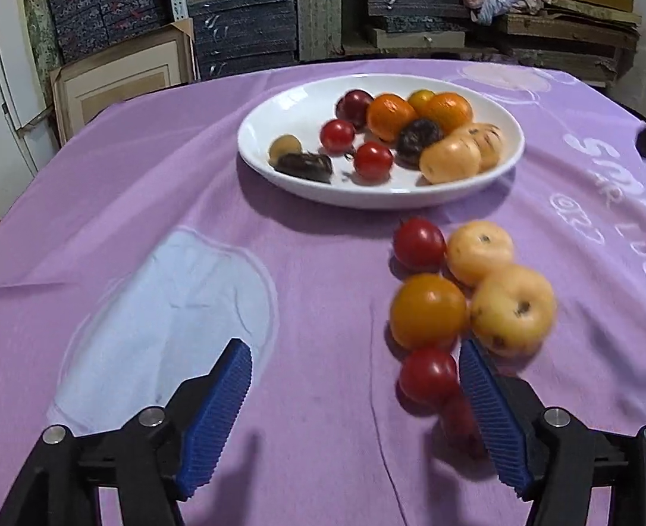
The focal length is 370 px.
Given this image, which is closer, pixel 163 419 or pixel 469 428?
pixel 163 419

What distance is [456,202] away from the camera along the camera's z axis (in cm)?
26.2

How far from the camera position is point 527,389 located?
8.0 centimetres

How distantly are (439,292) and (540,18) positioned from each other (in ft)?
4.67

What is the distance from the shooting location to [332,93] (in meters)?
0.39

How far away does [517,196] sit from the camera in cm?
26.1

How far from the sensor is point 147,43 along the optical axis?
103.9 cm

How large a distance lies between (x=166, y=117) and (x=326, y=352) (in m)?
0.46

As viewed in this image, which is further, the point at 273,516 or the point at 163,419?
the point at 273,516

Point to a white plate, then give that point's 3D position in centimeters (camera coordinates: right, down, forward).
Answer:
(269,122), at (-5.6, -13.9, 34.4)

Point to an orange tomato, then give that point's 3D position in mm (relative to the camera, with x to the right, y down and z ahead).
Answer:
(427, 311), at (48, 23, 164)

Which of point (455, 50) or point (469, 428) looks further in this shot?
point (455, 50)

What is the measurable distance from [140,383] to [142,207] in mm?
178

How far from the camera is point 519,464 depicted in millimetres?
61

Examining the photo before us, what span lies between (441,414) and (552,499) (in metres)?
0.11

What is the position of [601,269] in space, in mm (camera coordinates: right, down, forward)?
(191, 6, 200)

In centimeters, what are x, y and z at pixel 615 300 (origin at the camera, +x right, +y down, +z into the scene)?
(18.9, 2.7, 18.1)

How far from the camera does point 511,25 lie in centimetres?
98.7

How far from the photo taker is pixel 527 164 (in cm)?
29.7
